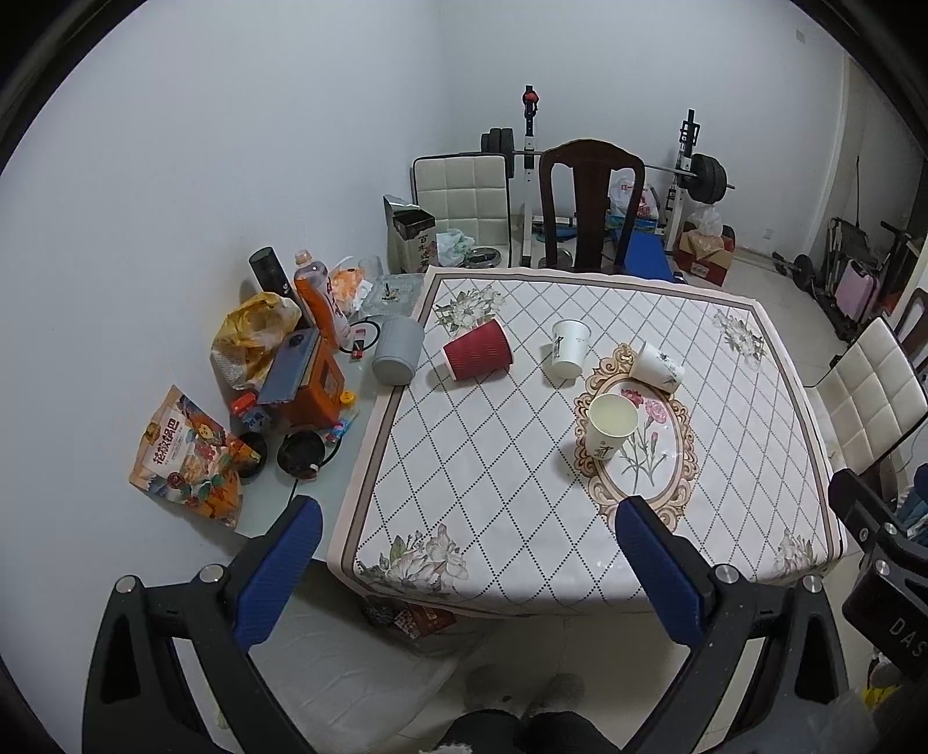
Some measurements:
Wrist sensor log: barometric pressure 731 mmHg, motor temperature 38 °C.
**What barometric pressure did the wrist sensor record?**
731 mmHg

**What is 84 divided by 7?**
It is 12.

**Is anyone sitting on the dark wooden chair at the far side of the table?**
No, nobody is sitting on that chair.

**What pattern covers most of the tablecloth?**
It has a diamond grid made of dark dotted lines on a white background.

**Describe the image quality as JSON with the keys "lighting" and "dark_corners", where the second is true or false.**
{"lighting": "even indoor light", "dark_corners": true}

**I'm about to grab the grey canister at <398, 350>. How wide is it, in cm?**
8.1 cm.

